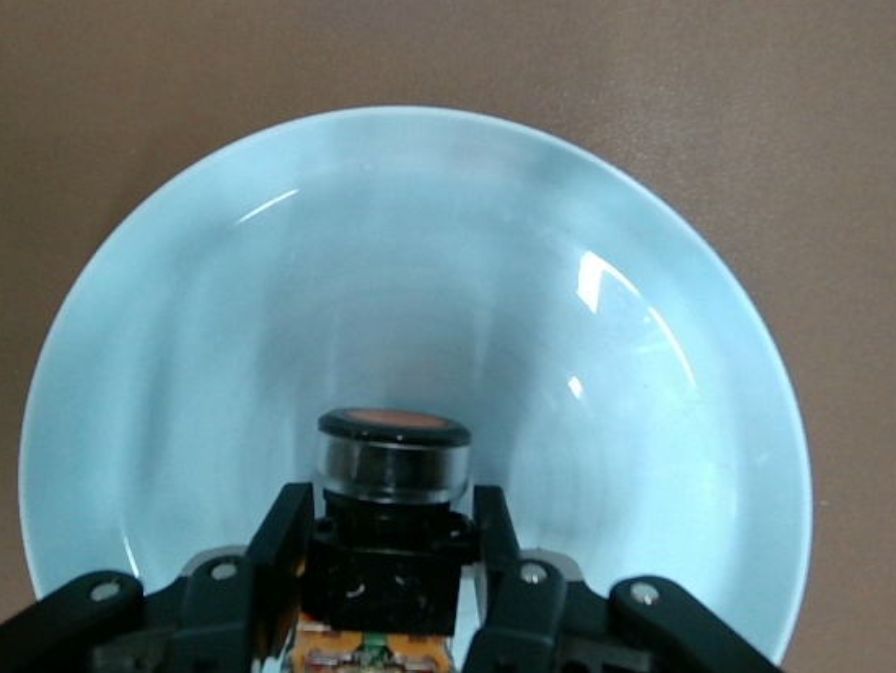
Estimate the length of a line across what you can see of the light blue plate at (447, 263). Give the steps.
Real size ≈ 17.2 cm
Opposite edges: (49, 334), (794, 400)
Size in the image = √((794 - 49)² + (400 - 334)²) = 748 px
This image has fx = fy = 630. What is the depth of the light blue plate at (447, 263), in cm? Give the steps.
Distance from the camera = focal length × real size / size in the image = 630 × 17.2 / 748 = 14.5 cm
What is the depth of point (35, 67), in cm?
16.1
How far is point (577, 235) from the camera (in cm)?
14.6
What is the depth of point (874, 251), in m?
0.149
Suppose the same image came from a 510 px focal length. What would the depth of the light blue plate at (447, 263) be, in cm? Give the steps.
Distance from the camera = focal length × real size / size in the image = 510 × 17.2 / 748 = 11.7 cm
